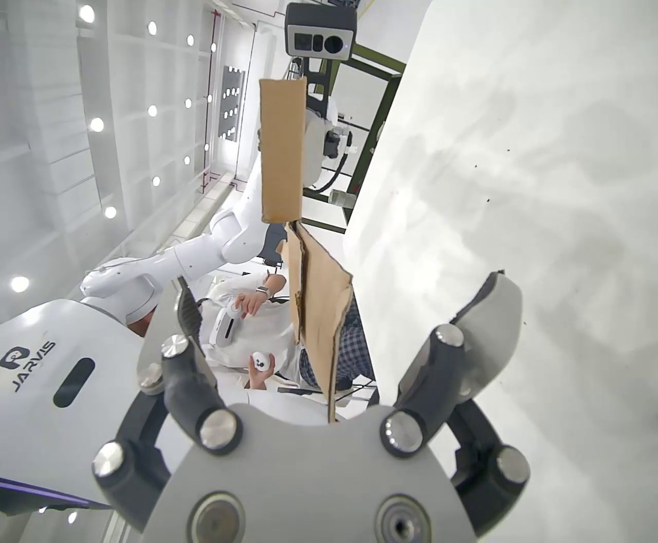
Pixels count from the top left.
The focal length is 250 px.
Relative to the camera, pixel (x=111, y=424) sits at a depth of 12.3 inches.
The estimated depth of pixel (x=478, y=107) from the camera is 11.1 inches.
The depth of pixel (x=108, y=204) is 162.5 inches.
